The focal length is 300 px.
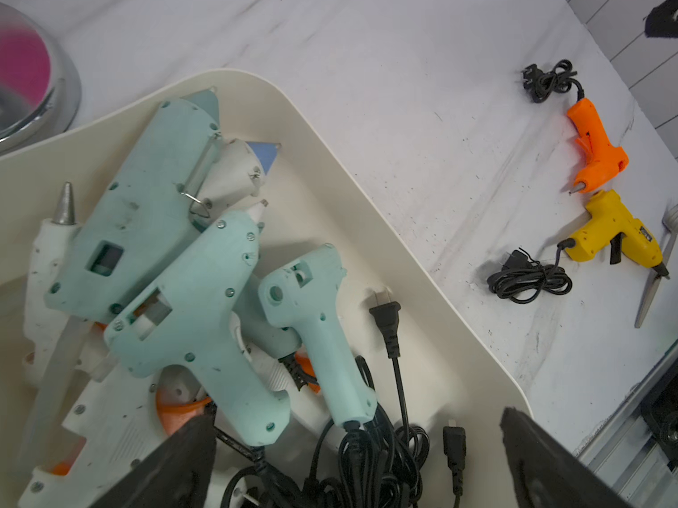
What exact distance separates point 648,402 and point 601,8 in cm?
58.1

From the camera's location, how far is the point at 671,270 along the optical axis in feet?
1.279

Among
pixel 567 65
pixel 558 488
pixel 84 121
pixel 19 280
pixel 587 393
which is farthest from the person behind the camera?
pixel 567 65

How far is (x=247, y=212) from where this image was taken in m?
0.186

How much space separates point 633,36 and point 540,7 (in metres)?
0.162

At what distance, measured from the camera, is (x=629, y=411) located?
0.318 meters

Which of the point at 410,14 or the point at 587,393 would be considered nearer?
the point at 587,393

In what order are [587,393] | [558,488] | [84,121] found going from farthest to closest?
[587,393] → [84,121] → [558,488]

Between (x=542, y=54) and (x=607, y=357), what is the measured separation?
40.9cm

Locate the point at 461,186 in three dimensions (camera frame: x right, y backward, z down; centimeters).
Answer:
(14.2, -34.2, -7.3)

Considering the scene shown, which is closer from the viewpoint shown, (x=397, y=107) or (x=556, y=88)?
(x=397, y=107)

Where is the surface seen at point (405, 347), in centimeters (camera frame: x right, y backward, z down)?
(6.3, -27.7, 8.2)

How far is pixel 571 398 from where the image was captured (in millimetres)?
306

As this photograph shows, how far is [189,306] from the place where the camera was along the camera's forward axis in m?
0.167

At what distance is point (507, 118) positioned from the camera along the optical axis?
388mm

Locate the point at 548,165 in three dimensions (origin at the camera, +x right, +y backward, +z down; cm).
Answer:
(27.6, -38.5, -10.9)

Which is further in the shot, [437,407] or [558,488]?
[437,407]

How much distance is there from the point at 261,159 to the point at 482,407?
0.273m

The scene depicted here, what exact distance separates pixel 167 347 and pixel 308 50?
1.051ft

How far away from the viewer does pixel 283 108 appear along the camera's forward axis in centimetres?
24.0

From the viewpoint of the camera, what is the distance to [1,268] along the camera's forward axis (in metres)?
0.213

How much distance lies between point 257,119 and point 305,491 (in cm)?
27.1

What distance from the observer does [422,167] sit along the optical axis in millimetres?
336
